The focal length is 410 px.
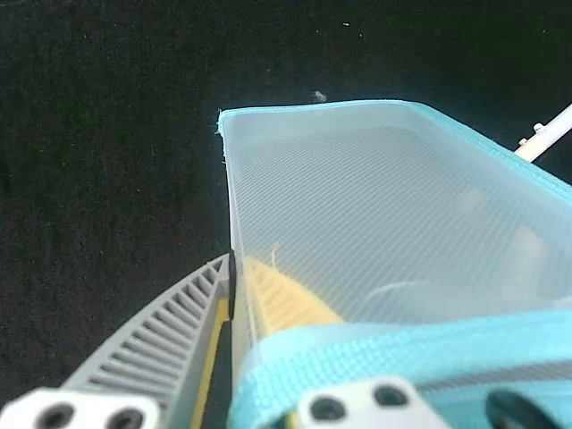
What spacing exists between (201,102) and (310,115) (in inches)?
2.60

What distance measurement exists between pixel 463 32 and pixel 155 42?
0.183 meters

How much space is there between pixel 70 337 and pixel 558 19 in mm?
363

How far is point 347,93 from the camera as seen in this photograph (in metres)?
0.248

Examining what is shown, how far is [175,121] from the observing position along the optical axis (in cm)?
24.5

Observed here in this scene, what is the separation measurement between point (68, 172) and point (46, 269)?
0.062 metres

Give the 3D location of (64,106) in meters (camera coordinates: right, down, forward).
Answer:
(-0.125, -0.060, 0.241)

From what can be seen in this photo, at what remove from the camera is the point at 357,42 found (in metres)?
0.245

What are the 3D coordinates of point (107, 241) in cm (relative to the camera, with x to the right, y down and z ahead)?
(-10.5, 2.0, 25.3)

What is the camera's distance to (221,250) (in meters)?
0.256

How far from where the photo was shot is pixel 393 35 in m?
0.245

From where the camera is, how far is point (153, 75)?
0.241m

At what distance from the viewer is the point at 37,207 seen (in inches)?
9.76

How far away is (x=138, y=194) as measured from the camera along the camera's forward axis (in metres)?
0.250

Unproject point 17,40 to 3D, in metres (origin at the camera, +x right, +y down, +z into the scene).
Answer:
(-0.150, -0.097, 0.235)

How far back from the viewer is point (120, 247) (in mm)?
254

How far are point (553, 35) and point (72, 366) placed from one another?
0.366 metres

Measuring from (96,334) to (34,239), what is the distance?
2.78 inches
